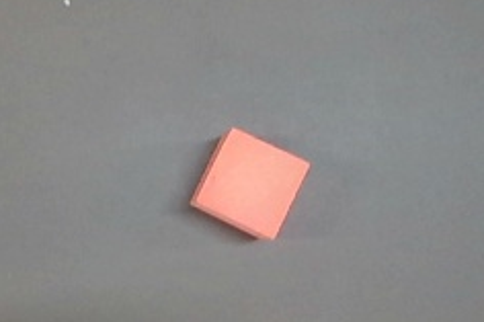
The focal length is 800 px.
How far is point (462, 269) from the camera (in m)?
0.618
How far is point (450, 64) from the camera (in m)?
0.616
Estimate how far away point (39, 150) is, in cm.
62.1
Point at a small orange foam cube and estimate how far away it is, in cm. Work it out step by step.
Position in the image: (253, 179)
Edges: (229, 225), (270, 144)
Size in pixels = sqrt((270 - 229)^2 + (225 - 144)^2) = 91 px
Actual size ≈ 6.4 cm
Depth = focal length * actual size / size in pixels = 800 * 6.4 / 91 = 56.3 cm
